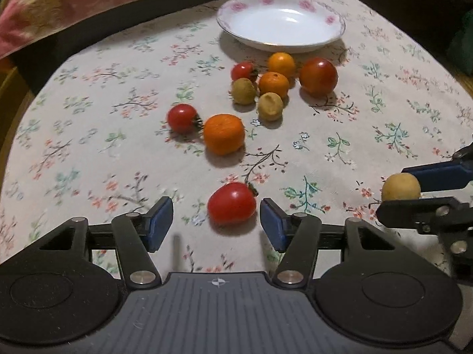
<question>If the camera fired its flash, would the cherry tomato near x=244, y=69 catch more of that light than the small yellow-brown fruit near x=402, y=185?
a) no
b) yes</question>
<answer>a</answer>
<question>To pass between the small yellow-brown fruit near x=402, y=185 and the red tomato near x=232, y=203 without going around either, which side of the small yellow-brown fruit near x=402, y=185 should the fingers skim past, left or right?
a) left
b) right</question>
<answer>a</answer>
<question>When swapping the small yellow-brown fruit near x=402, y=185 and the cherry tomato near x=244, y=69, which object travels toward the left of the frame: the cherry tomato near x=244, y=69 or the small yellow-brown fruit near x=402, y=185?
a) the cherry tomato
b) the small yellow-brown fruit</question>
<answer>b</answer>
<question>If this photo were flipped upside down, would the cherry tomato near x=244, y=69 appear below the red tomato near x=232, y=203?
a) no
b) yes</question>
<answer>b</answer>
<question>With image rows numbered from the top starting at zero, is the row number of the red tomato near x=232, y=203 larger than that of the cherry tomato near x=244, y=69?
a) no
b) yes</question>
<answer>b</answer>
